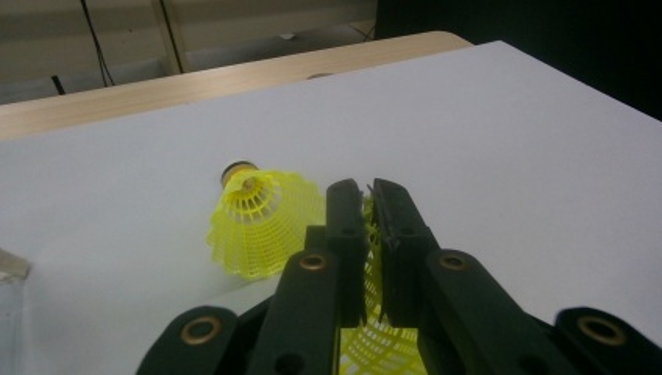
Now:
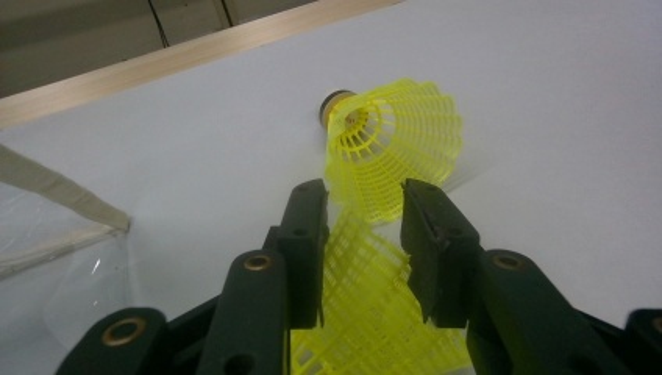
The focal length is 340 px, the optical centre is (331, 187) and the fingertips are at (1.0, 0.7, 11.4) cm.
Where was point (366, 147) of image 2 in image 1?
[258, 211]
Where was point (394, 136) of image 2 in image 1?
[281, 204]
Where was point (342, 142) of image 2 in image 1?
[238, 205]
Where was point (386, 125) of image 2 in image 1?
[275, 194]
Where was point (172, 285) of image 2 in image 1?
[65, 332]
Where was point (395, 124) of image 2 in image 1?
[282, 194]
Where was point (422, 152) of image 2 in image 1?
[300, 219]
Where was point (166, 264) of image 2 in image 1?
[62, 312]
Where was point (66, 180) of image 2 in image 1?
out of view
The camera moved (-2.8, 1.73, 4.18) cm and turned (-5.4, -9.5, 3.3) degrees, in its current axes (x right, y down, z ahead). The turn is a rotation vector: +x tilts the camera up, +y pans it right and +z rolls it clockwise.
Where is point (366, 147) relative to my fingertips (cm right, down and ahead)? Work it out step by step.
Match in image 1: (258, 211)
Lens distortion: small
With the camera's turn undone = (258, 211) rotated by (5.4, 9.5, -3.3) degrees = (316, 181)
Parallax in x = 316 − 366 = -50 px
Pixels from centre = 316 − 331 = -15 px
Depth = (focal length × move right − pixels from centre × move ahead) / parallax = (340 × (-2.8) − (-15) × 4.18) / (-50) = (-952 − (-62.7)) / (-50) = -889.3 / (-50) = 17.8 cm
Right of the camera = (x − centre x) × depth / focal length = (366 − 331) × 17.8 / 340 = 1.8 cm
Down from the camera = (y − centre y) × depth / focal length = (147 − 187) × 17.8 / 340 = -2.1 cm
Offset = (right, down, depth) − fingertips = (1.8, -2.1, 17.8) − (1.0, 0.7, 11.4) = (0.8, -2.8, 6.4) cm
If I closed now, would that point be between the fingertips? no
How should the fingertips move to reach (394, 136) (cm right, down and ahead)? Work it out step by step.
Match in image 1: (281, 204)
Lens distortion: small
With the camera's turn undone = (281, 204) rotated by (5.4, 9.5, -3.3) degrees = (338, 173)
Parallax in x = 338 − 394 = -56 px
Pixels from centre = 338 − 331 = 7 px
Depth = (focal length × move right − pixels from centre × move ahead) / parallax = (340 × (-2.8) − 7 × 4.18) / (-56) = (-952 − 29.26) / (-56) = -981.26 / (-56) = 17.5 cm
Right of the camera = (x − centre x) × depth / focal length = (394 − 331) × 17.5 / 340 = 3.2 cm
Down from the camera = (y − centre y) × depth / focal length = (136 − 187) × 17.5 / 340 = -2.6 cm
Offset = (right, down, depth) − fingertips = (3.2, -2.6, 17.5) − (1.0, 0.7, 11.4) = (2.2, -3.3, 6.1) cm
If I closed now, would that point be between the fingertips? no
